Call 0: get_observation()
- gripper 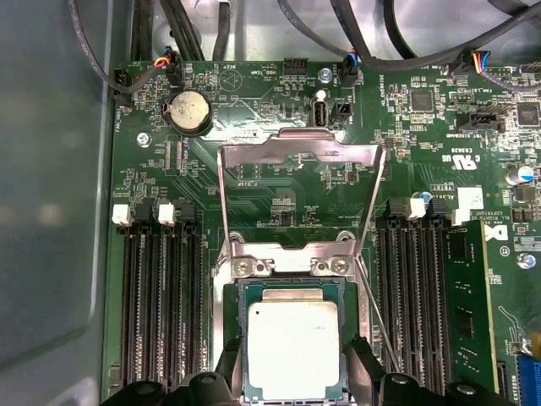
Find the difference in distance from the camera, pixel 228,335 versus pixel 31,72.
It's 4.5 cm farther away.
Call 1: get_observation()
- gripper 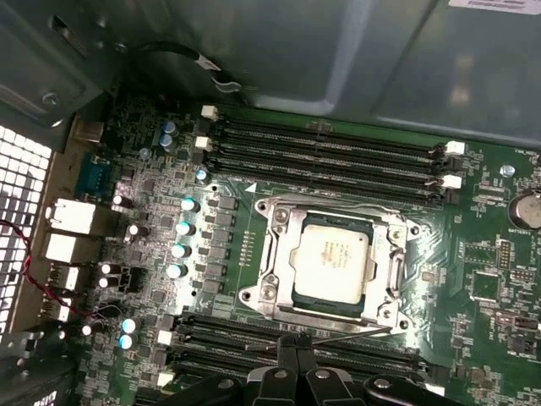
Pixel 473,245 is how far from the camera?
Roughly 20.1 cm from the viewpoint.
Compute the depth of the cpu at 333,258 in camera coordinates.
Roughly 19.6 cm.
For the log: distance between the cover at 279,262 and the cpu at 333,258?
3.2 cm or so.
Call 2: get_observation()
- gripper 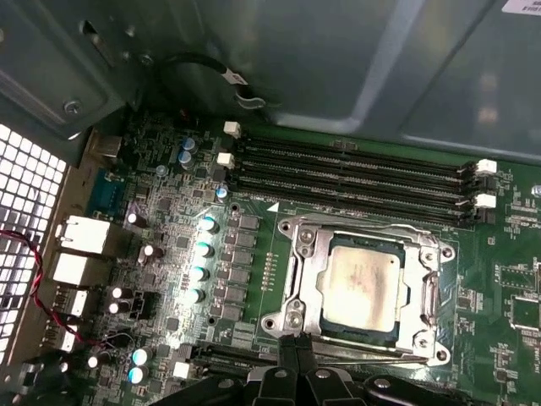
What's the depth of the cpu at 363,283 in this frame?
Maybe 18.2 cm.
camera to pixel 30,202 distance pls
Roughly 15.2 cm.
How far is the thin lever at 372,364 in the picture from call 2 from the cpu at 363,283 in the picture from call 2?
They're about 4.3 cm apart.
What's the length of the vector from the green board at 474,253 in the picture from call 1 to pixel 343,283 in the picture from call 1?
Approximately 8.2 cm.
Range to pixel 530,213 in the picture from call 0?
Estimated at 17.1 cm.
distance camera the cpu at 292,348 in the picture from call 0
Maybe 15.3 cm.
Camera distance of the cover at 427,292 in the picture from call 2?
I'd estimate 18.2 cm.
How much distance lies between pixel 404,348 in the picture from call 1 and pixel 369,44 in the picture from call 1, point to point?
Straight line: 16.4 cm.
